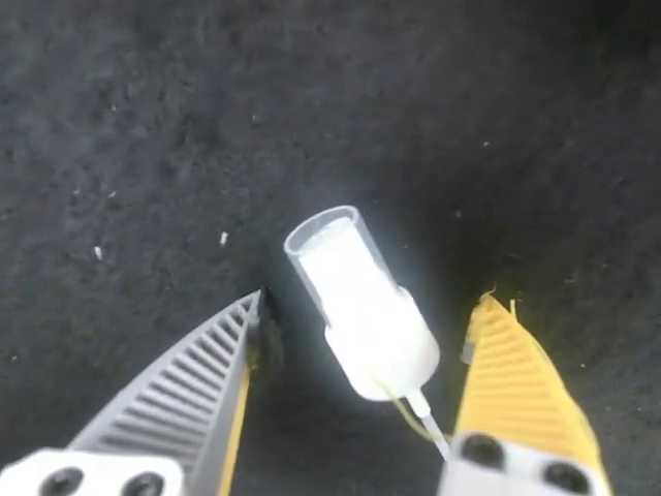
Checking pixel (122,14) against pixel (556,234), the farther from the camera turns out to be pixel (556,234).
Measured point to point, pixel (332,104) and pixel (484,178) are 0.04 metres apart.
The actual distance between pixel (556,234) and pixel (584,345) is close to 0.04 metres.
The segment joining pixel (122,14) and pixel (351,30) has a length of 0.05 metres.
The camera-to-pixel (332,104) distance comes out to 0.11 metres.
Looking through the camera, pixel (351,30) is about 0.10 metres away.
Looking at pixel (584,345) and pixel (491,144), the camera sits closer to pixel (491,144).
